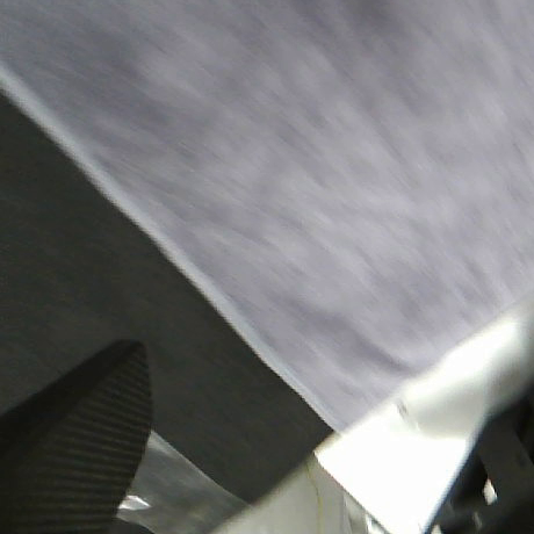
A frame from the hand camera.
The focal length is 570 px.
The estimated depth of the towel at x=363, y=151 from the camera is 22.0 cm.
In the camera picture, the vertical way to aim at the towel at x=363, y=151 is up.
